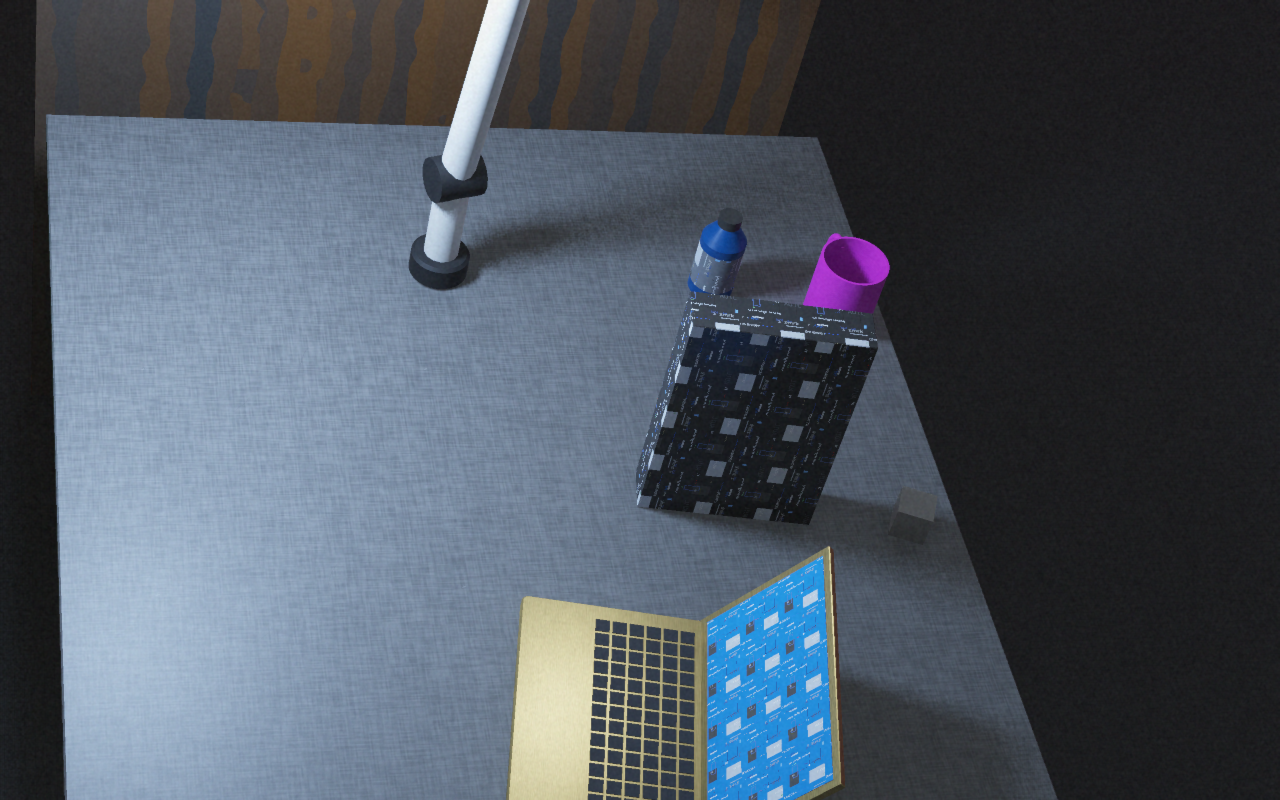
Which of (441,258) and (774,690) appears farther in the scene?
(441,258)

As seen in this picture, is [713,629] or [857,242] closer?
[713,629]

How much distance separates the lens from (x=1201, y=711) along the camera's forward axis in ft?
11.510

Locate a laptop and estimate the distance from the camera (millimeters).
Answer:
(682, 698), 2438 millimeters

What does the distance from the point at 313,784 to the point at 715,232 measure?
0.914m

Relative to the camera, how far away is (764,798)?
228.2 cm

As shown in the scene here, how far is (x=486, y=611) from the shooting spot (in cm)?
248.2

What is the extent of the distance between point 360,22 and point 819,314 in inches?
36.38

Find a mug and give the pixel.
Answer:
(848, 275)

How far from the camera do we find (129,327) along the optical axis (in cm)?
266.5

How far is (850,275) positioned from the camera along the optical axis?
292.1cm

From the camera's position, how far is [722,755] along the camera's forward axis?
236.6 cm

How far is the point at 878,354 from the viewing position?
2892 millimetres

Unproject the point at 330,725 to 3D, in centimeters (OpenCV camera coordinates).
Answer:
(-31.9, 33.5, 234.0)

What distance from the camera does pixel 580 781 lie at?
234.0 centimetres

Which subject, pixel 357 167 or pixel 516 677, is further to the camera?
pixel 357 167

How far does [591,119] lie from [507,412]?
72.1cm

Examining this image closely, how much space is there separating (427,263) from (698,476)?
0.458 metres

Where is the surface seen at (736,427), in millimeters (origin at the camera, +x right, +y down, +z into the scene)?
(108, 31, 2538)
